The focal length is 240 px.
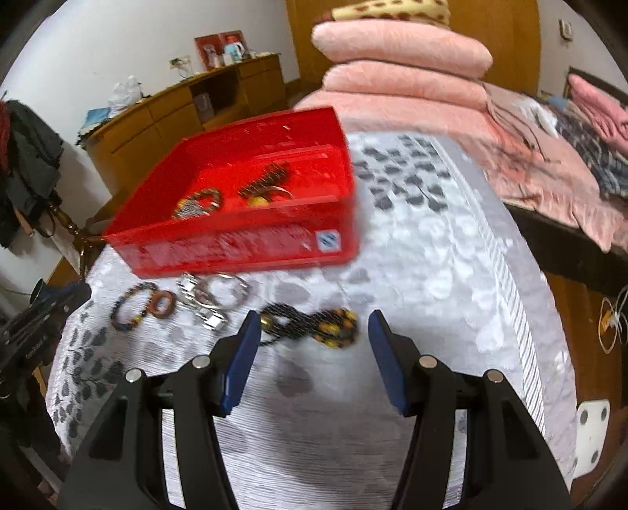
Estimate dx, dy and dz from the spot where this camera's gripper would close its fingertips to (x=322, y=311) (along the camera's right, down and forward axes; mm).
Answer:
(3, 0, 32)

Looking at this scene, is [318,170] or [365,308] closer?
[365,308]

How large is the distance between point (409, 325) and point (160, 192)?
330 millimetres

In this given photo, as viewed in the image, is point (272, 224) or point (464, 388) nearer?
point (464, 388)

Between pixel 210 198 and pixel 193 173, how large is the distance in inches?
4.16

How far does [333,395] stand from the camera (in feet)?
0.438

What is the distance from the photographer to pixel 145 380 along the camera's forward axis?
5.9 centimetres

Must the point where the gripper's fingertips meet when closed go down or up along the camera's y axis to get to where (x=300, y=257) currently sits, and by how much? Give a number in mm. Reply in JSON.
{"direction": "up", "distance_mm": 37}

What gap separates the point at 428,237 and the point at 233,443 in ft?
0.743

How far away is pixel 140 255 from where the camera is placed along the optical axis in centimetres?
18.8

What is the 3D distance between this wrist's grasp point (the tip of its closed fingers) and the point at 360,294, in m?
0.059

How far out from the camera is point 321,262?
0.633ft

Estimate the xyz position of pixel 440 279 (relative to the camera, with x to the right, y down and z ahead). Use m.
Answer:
(0.100, 0.018, 0.174)

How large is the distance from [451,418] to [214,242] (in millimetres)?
182

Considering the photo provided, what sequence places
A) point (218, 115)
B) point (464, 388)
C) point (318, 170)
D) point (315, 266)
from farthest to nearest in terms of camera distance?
point (218, 115), point (318, 170), point (315, 266), point (464, 388)

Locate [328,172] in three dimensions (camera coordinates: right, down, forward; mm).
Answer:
(17, -108, 294)

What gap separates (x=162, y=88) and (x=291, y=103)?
4.684ft

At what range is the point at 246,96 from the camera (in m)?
1.825

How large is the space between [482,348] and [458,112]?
80.5cm

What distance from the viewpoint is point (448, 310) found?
15.6cm

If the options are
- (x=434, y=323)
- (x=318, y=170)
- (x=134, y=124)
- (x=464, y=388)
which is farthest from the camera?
(x=134, y=124)

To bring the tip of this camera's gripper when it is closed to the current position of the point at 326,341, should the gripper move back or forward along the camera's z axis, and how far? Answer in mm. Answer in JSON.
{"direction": "forward", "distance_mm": 24}

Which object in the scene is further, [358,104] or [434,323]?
[358,104]

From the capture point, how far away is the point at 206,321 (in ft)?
0.569

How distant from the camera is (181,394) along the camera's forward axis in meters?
0.056

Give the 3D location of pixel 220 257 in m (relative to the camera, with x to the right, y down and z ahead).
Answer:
(-0.079, 0.000, 0.190)

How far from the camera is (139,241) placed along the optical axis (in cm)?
17.3
